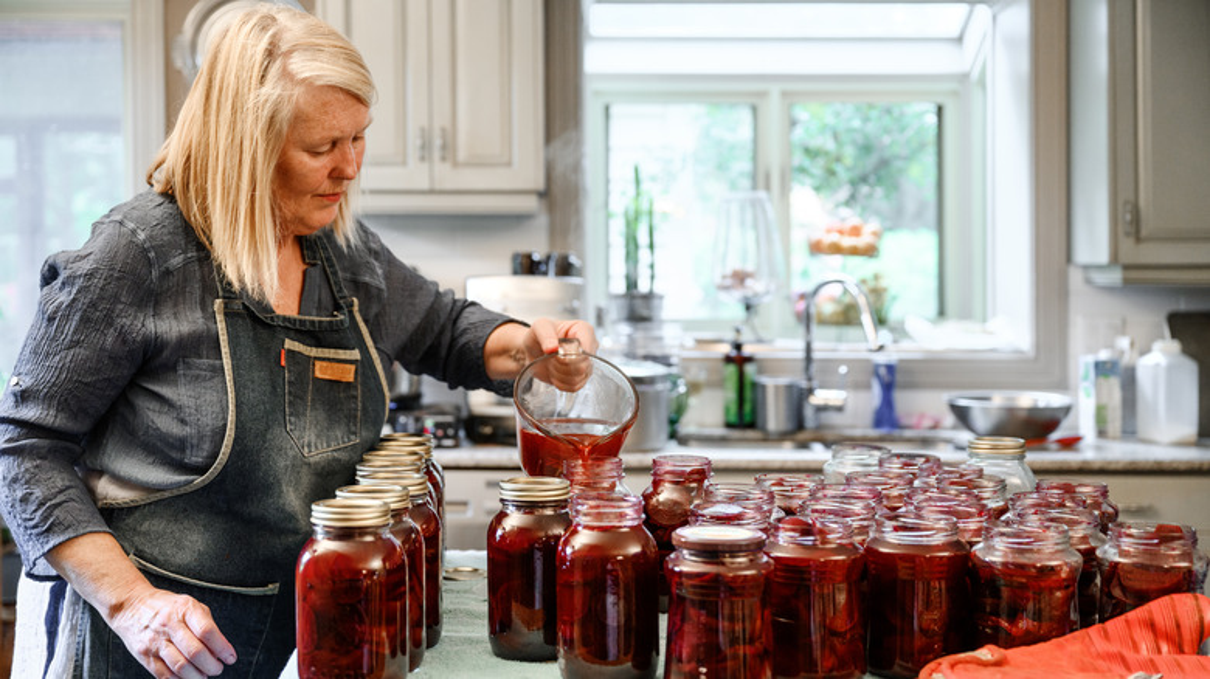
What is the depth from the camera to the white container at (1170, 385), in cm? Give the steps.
Opposite edges: (1167, 338), (1166, 444)
Actual size across the view: about 30.4 cm
Apparent size = sqrt((1167 - 1166)^2 + (444 - 338)^2) = 106 px
Focal length: about 1120 px
Distance from the camera = focal length * actual size / apparent size = 1120 * 30.4 / 106 = 321.2 cm
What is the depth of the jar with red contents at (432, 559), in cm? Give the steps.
Opposite edges: (370, 472), (439, 641)
Actual size across the view: about 21.3 cm
Apparent size = sqrt((439 - 370)^2 + (641 - 472)^2) = 183 px
Distance from the camera = focal length * actual size / apparent size = 1120 * 21.3 / 183 = 130.4 cm
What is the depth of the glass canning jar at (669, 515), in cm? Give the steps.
Opposite edges: (708, 459), (661, 611)
Actual size across the view: about 19.5 cm
Apparent size = sqrt((708 - 661)^2 + (611 - 459)^2) = 159 px
Distance from the camera = focal length * actual size / apparent size = 1120 * 19.5 / 159 = 137.4 cm
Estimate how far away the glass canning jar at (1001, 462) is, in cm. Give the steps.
Opposite edges: (966, 462), (1026, 462)
Actual size across the view: about 8.1 cm
Apparent size = 1026 - 966 = 60 px
Distance from the camera = focal length * actual size / apparent size = 1120 * 8.1 / 60 = 151.2 cm
